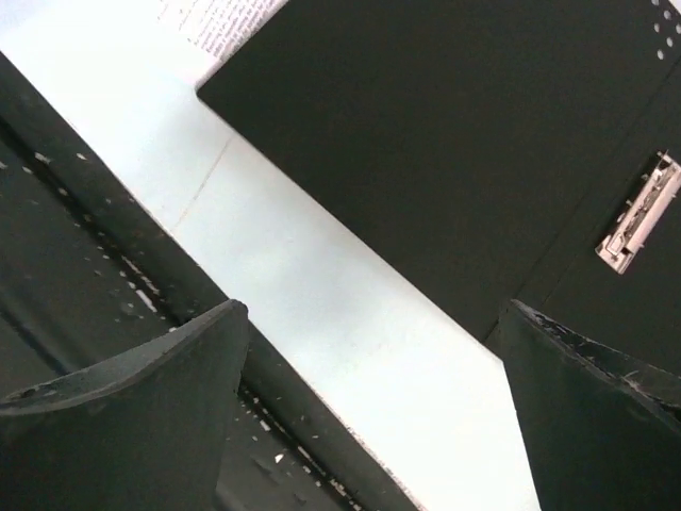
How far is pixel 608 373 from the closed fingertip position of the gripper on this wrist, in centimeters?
7.8

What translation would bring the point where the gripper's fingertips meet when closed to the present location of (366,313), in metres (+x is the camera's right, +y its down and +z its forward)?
(0.006, 0.019, 0.140)

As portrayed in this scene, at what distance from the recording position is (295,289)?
28.5cm

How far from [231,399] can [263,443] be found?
152mm

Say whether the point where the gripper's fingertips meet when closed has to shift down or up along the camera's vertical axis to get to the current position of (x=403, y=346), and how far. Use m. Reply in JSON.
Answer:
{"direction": "down", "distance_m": 0.040}

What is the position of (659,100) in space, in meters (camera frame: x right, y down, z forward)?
(0.246, -0.120, 0.334)

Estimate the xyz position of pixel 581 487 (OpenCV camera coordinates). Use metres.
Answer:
(0.049, 0.047, 0.088)

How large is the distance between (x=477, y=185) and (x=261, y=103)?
0.152 m

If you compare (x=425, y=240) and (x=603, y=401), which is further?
(x=425, y=240)

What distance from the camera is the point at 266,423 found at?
273 millimetres

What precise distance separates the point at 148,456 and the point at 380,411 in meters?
0.215

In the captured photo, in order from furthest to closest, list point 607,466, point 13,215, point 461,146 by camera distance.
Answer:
point 461,146 > point 13,215 > point 607,466

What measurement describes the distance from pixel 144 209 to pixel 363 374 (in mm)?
165

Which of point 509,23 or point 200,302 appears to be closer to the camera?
point 200,302

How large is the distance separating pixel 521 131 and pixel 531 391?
0.815 feet

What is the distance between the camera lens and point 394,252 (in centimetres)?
29.5

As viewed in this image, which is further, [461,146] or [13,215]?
[461,146]

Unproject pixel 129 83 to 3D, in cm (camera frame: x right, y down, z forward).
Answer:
(-12.7, -10.4, 28.5)

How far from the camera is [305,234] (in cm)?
28.9

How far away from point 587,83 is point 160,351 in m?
0.351

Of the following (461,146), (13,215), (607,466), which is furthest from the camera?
(461,146)

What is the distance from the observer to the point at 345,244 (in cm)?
29.2

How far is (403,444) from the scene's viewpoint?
0.284 meters

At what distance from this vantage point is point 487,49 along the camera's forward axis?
0.318 metres

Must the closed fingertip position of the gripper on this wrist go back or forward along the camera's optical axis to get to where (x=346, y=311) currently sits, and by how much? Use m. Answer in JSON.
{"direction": "forward", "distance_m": 0.139}

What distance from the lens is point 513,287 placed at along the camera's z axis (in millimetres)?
303

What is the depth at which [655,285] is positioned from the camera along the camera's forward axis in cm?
31.7
